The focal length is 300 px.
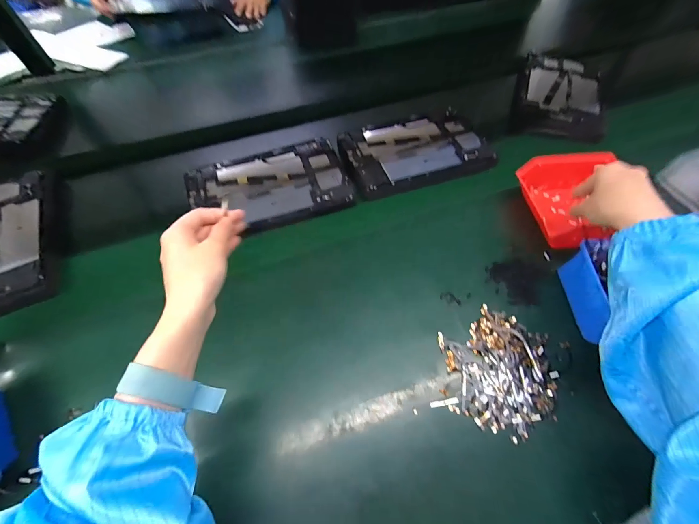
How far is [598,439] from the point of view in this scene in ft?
0.996

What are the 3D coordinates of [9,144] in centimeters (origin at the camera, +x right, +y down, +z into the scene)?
(-60.7, -21.1, 54.3)

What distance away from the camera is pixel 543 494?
0.958 feet

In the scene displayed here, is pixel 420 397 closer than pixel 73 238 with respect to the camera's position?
Yes

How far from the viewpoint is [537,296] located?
1.307 feet

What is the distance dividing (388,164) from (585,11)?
4.738ft

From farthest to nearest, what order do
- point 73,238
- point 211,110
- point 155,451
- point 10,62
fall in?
point 211,110 → point 10,62 → point 73,238 → point 155,451

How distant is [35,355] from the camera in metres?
0.372

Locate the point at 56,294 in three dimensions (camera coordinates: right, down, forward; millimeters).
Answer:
(-393, 43, 407)

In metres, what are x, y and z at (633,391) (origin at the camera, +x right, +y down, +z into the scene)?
(0.273, 0.124, 0.291)

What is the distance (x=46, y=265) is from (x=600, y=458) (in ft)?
2.279

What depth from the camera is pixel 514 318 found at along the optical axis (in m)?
0.380

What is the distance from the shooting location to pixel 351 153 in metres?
0.518

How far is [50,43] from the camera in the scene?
2.477 ft

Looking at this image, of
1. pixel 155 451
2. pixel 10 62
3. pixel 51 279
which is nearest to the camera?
pixel 155 451

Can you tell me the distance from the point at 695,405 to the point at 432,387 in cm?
20.4

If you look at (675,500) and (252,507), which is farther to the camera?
(252,507)

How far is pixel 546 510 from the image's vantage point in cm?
28.6

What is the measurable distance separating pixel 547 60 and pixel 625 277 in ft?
2.137

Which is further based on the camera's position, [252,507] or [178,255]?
[252,507]

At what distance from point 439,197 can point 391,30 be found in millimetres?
583

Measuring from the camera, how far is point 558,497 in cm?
29.2

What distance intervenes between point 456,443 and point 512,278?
22.2cm
